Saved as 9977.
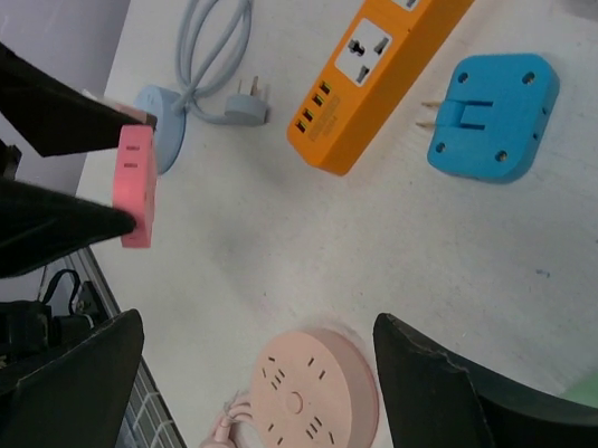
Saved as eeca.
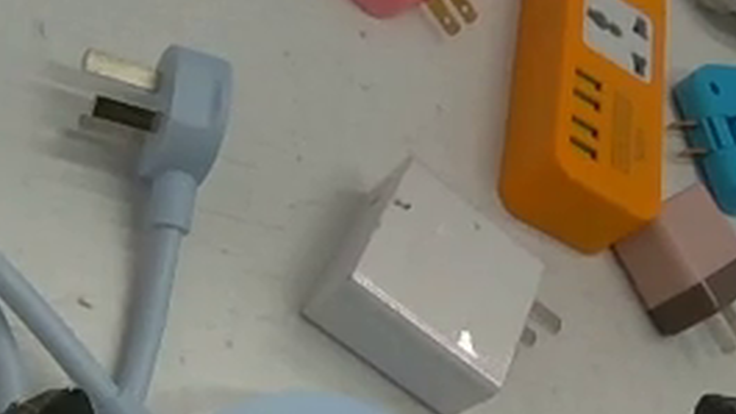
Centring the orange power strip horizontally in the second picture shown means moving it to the left.
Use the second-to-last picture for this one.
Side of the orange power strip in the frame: right.
